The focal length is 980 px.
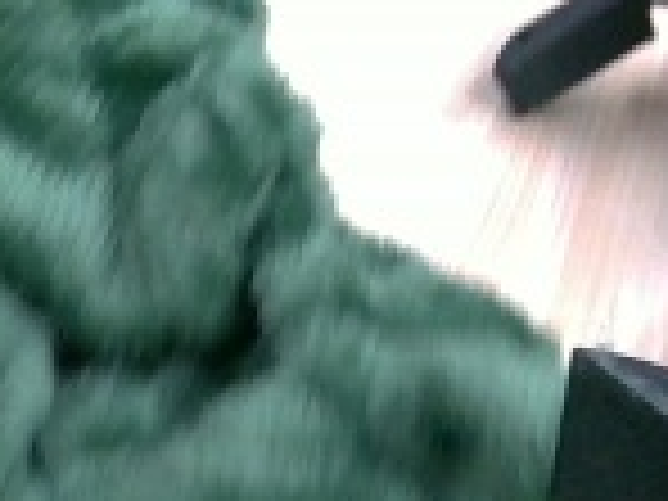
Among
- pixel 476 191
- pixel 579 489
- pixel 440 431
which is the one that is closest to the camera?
pixel 579 489

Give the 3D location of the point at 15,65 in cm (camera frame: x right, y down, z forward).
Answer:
(-5.3, -3.1, 16.1)

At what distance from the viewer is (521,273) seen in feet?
0.815

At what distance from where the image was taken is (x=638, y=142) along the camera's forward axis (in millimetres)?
298

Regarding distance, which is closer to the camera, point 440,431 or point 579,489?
point 579,489

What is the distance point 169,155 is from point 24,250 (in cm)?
3.0

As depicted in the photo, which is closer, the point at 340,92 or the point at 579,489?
the point at 579,489

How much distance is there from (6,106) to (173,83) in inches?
1.13

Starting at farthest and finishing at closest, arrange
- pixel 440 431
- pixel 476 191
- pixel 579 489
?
pixel 476 191 > pixel 440 431 > pixel 579 489

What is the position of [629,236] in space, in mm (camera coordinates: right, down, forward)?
(74, -3, 269)

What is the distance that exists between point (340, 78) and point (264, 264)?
4.88 inches

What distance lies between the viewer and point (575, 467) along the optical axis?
0.101 meters

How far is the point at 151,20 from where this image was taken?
0.170 metres

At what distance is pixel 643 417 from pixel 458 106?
0.664 ft

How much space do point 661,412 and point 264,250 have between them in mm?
88

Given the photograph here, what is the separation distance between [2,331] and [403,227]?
0.398 feet

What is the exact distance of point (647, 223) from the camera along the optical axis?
0.275 metres

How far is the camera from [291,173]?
17.3cm

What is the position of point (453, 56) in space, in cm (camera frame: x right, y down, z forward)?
(3.3, -5.5, 30.1)

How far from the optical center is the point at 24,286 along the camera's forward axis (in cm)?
15.2

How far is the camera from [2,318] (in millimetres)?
148

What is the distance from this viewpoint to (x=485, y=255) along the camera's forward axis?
0.249 metres
